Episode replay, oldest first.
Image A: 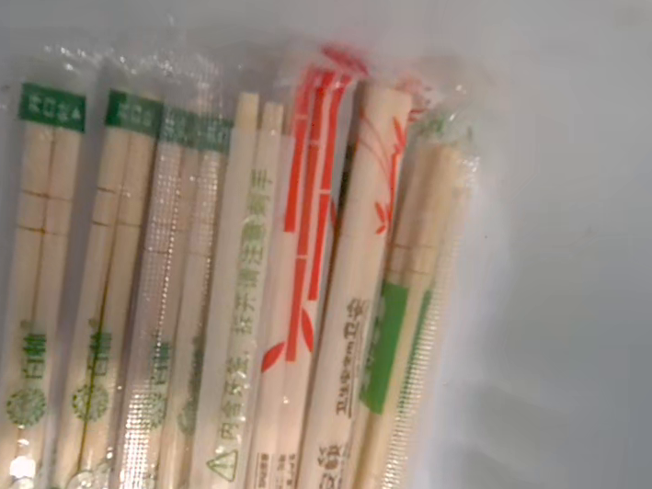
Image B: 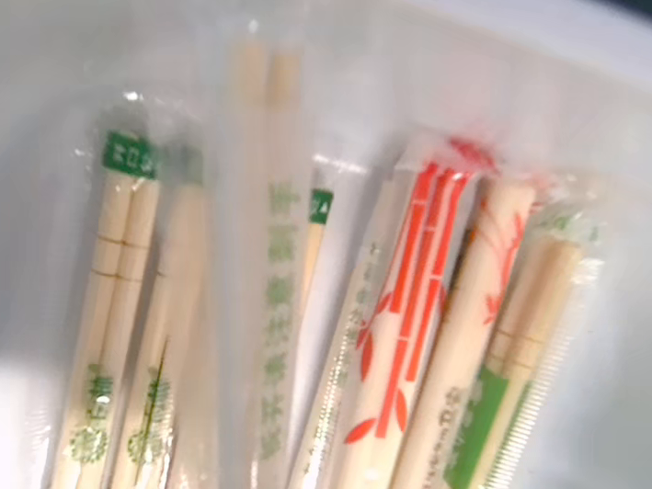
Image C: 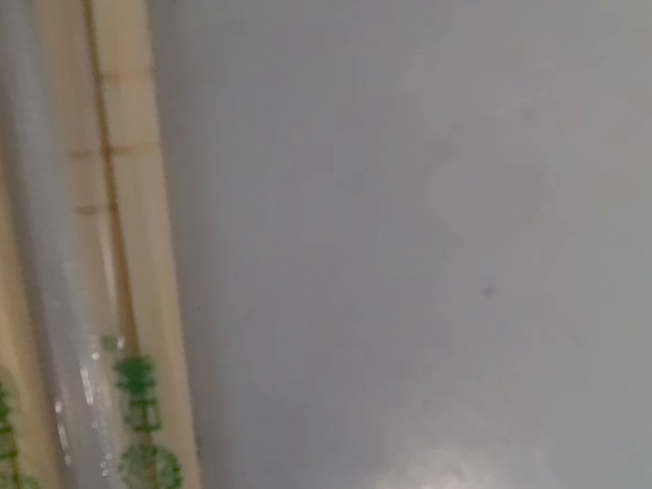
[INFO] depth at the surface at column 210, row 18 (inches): 2.4
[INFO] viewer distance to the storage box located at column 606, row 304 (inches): 2.8
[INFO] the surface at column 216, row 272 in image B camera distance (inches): 4.4
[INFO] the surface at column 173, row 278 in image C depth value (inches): 2.6
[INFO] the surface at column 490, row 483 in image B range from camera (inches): 5.7
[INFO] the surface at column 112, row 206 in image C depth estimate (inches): 2.5
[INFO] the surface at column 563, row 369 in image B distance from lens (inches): 5.8
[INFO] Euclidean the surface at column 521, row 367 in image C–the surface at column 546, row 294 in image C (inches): 0.3
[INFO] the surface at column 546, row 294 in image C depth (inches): 2.8
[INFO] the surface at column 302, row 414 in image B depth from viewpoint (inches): 5.0
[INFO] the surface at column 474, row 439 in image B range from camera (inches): 5.5
